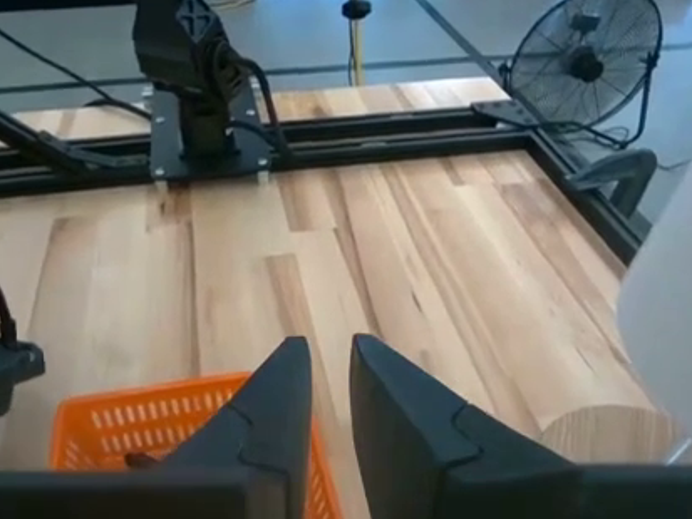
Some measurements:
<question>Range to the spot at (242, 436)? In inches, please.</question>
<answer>2.5 in</answer>
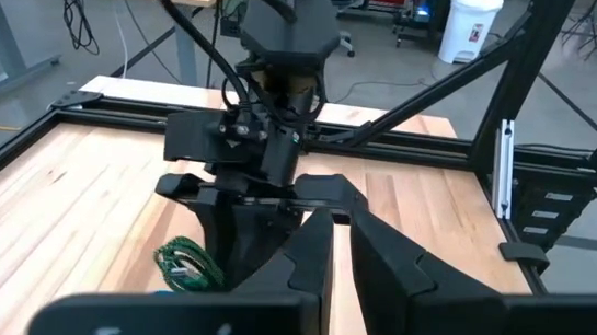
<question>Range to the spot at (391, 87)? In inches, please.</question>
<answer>119.3 in</answer>
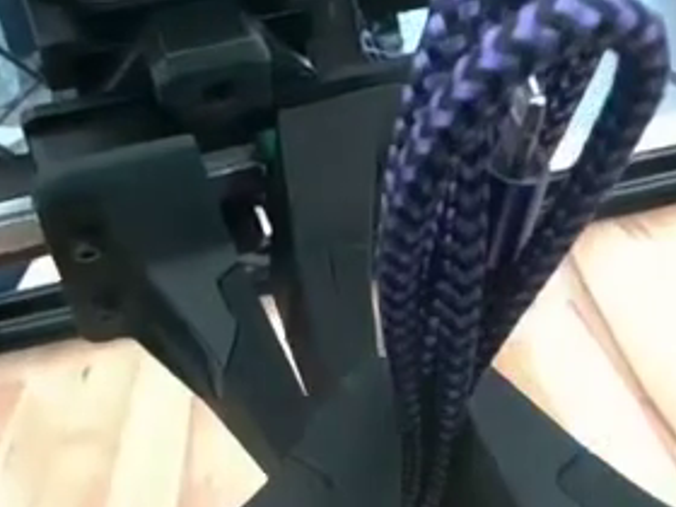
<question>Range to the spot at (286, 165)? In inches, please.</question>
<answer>6.0 in</answer>
